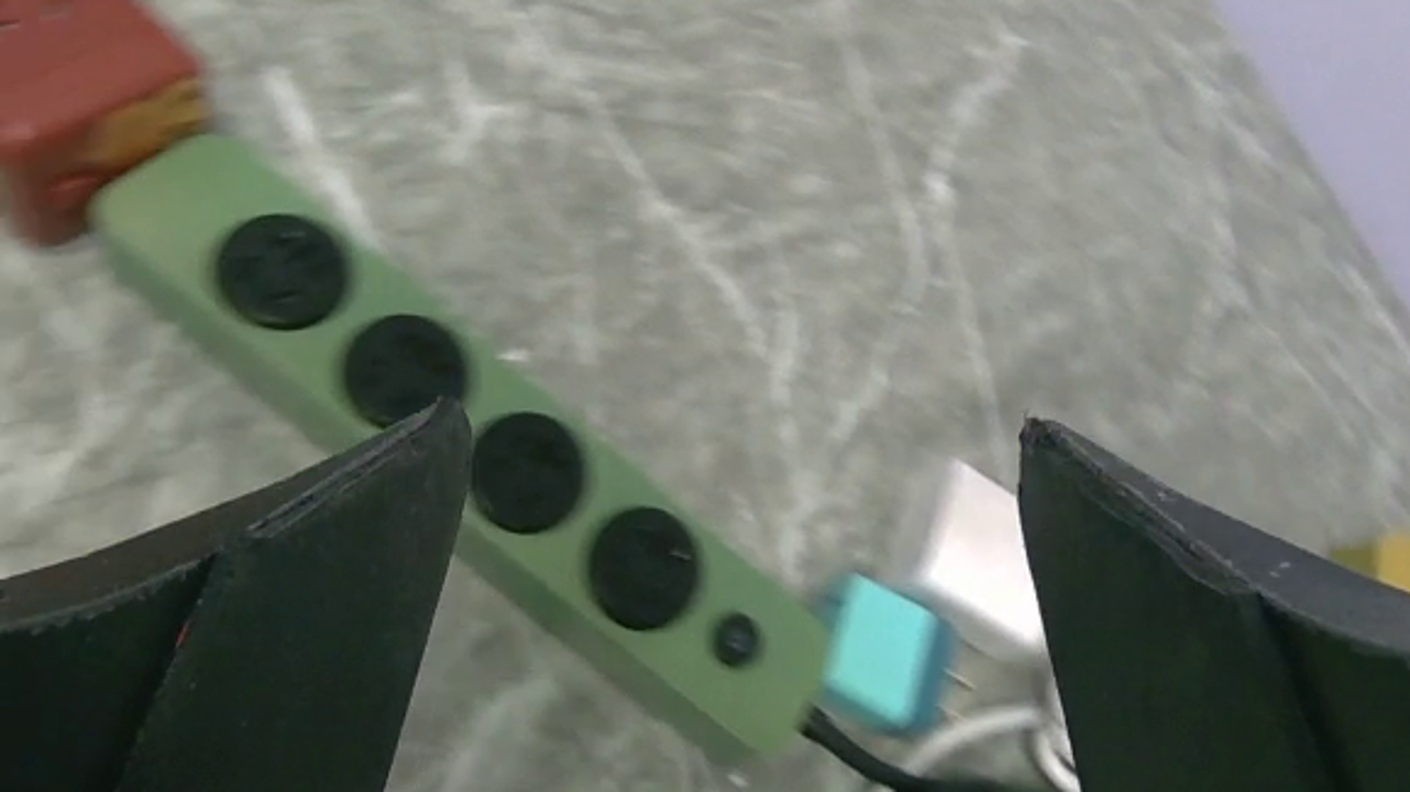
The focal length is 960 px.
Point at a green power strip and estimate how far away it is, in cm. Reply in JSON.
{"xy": [213, 235], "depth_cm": 26.6}
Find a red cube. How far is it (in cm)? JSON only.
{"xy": [101, 84], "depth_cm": 24.1}
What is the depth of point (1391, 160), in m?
0.66
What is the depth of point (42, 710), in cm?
6.4
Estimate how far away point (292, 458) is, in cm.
28.0
